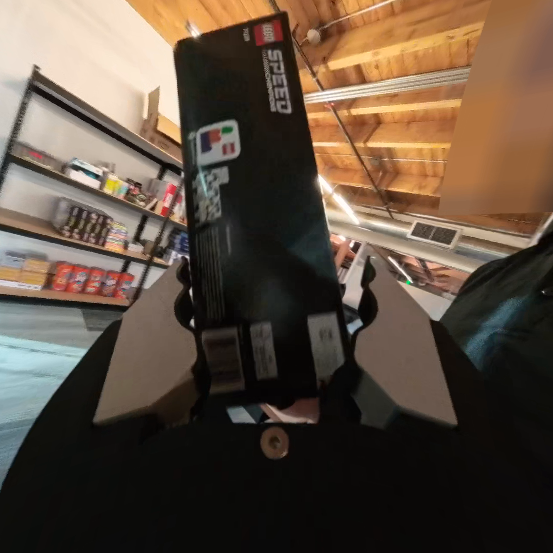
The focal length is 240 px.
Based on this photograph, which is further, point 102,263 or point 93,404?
point 102,263

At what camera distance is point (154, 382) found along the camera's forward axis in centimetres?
6.4

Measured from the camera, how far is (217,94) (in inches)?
5.68

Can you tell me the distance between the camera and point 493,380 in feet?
0.879

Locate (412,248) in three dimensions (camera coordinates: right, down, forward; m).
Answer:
(2.323, -0.472, 4.037)

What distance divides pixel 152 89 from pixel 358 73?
2251 millimetres

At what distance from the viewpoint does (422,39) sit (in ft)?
5.854

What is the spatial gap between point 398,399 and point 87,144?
335.6cm

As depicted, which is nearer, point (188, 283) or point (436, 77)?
point (188, 283)

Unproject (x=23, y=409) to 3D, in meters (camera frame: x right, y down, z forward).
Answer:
(-1.348, 0.709, 1.255)

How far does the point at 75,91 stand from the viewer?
7.209 ft

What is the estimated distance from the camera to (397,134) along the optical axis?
9.834 ft

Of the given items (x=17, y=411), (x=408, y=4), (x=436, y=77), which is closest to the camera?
(x=17, y=411)

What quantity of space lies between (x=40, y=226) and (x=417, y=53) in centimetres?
374.8

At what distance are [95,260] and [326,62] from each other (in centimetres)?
327.7

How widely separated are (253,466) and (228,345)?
0.078 m

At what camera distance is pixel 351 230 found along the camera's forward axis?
4997mm

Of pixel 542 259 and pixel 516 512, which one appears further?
pixel 542 259

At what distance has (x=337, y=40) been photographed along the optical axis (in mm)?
2274

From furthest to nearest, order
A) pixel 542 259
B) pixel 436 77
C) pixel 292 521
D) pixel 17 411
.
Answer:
pixel 436 77 → pixel 17 411 → pixel 542 259 → pixel 292 521

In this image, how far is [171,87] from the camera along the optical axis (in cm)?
272.2

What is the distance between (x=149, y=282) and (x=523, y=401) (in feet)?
12.053

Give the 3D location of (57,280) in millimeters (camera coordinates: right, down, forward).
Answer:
(-2130, 48, 2302)
